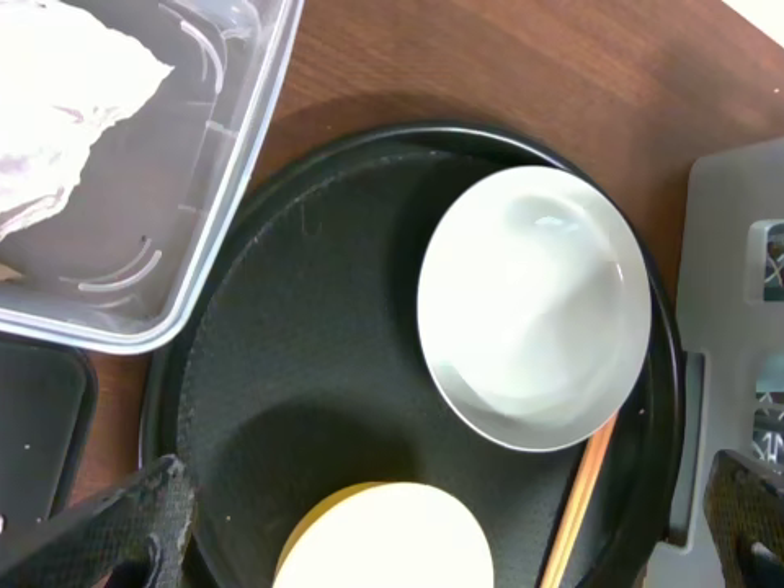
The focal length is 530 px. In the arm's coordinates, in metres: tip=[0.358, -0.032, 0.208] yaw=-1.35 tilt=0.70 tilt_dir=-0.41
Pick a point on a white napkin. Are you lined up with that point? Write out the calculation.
White napkin: pixel (44, 75)
Where the gripper would land if lowered straight down: (275, 387)
Error right in the picture ≈ -0.106 m
Error up in the picture ≈ 0.136 m
Picture right, in the arm's axes = (cos(yaw), sin(yaw)) = (cos(-1.35), sin(-1.35)) = (0.219, -0.976)
Picture up, in the arm's axes = (-sin(yaw), cos(yaw)) = (0.976, 0.219)
Move = error right × picture right + error up × picture up = -0.106 × (0.219, -0.976) + 0.136 × (0.976, 0.219) = (0.110, 0.133) m
New position = tip + move = (0.358, -0.032) + (0.110, 0.133) = (0.468, 0.101) m
Length of the move = √(0.110² + 0.133²) = 0.173 m
Lined up (within 0.02 m)? 0.173 ≥ 0.02, so no
